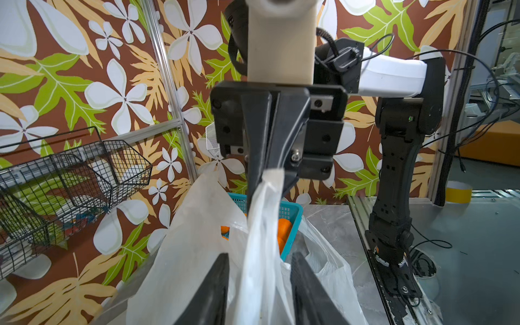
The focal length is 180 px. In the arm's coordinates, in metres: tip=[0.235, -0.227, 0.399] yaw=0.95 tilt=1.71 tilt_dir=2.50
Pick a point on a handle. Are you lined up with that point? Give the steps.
Handle: at (261, 225)
Where the gripper would land if lowered straight down: (259, 263)
Error right in the picture ≈ 0.005 m
Error up in the picture ≈ -0.011 m (as if seen from straight overhead; perspective puts the point's pixel above the landing spot)
Picture right, in the arm's axes = (cos(yaw), sin(yaw)) = (cos(0.95), sin(0.95)) = (0.582, 0.813)
Picture up, in the arm's axes = (-sin(yaw), cos(yaw)) = (-0.813, 0.582)
Move = error right · picture right + error up · picture up = 0.005 · (0.582, 0.813) + (-0.011) · (-0.813, 0.582) = (0.012, -0.002) m
Target = tip + move = (0.235, -0.227) + (0.012, -0.002) = (0.247, -0.229) m
Length of the move = √(0.012² + (-0.002)²) = 0.012 m
Lined up (within 0.02 m)? 0.012 < 0.02, so yes
